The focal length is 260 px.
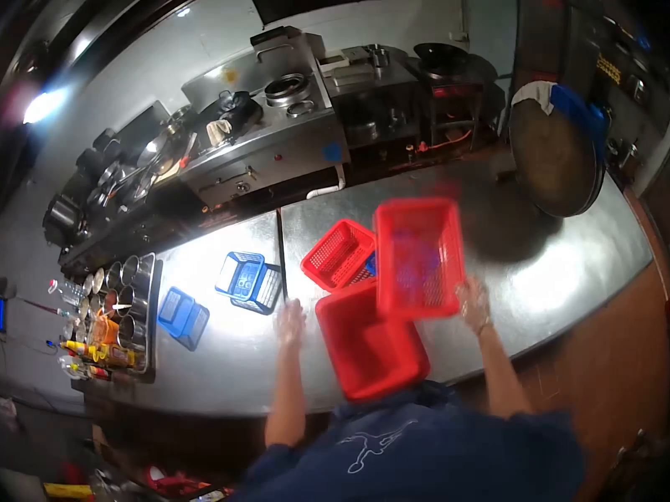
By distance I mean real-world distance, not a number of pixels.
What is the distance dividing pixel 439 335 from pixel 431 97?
1.648 metres

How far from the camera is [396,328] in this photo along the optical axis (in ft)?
1.942

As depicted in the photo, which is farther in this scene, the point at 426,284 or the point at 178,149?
the point at 178,149

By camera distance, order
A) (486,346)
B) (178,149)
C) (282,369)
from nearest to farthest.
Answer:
(486,346), (282,369), (178,149)

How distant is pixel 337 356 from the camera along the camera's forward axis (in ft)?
1.955

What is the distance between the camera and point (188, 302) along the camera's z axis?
2.931ft

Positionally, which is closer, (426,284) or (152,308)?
(426,284)

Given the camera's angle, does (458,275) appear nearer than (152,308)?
Yes

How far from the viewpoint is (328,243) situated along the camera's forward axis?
0.850 m

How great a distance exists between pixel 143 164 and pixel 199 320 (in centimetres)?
136.0

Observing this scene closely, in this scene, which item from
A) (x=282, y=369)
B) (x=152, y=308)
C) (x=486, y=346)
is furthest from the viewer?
(x=152, y=308)

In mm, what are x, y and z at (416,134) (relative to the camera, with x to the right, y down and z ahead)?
(650, -913, 1801)

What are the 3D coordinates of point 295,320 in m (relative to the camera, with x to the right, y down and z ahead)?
(-0.090, 0.159, 0.571)

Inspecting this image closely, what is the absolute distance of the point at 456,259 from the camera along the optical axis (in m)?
0.515

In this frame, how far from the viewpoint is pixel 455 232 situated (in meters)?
0.529

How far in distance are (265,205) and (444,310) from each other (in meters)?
1.730

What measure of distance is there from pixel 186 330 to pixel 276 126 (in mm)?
1291

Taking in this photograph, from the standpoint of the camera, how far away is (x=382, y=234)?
593mm

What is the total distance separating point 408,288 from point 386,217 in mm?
179

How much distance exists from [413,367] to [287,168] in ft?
4.956

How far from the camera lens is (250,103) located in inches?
65.90

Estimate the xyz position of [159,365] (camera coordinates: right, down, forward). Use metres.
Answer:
(-0.751, 0.492, 0.830)

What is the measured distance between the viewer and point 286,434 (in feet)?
1.282
